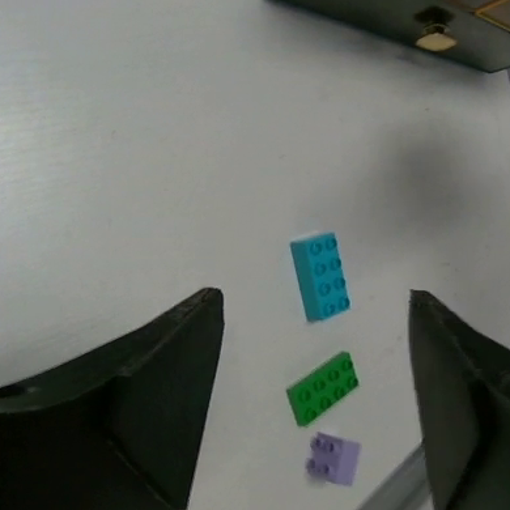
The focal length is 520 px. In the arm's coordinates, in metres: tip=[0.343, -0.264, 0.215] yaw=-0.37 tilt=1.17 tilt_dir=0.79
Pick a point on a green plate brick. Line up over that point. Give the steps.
Green plate brick: at (328, 385)
Where the gripper would land: (87, 302)
Error right in the picture ≈ 0.183 m
Error up in the picture ≈ -0.063 m
Picture right, in the arm's axes = (cos(yaw), sin(yaw)) = (cos(-0.37), sin(-0.37)) = (0.932, -0.362)
Picture up, in the arm's axes = (-sin(yaw), cos(yaw)) = (0.362, 0.932)
Move = error right × picture right + error up × picture up = 0.183 × (0.932, -0.362) + (-0.063) × (0.362, 0.932) = (0.148, -0.125) m
Goal = tip + move = (0.343, -0.264) + (0.148, -0.125) = (0.491, -0.389) m
Length of the move = √(0.148² + (-0.125)²) = 0.194 m
Already lined up (within 0.02 m)? 0.194 ≥ 0.02, so no
